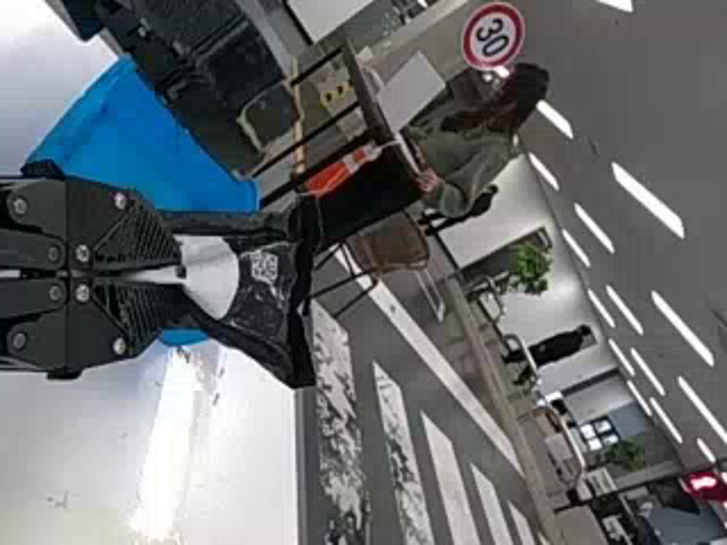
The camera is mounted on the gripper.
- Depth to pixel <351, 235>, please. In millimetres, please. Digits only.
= 2122
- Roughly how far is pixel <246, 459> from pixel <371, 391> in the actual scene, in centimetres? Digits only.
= 262.0
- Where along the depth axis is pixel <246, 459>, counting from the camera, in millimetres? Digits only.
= 497
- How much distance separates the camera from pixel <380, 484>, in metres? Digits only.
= 2.532
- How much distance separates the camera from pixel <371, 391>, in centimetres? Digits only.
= 305.4
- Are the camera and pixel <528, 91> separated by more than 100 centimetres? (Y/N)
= Y
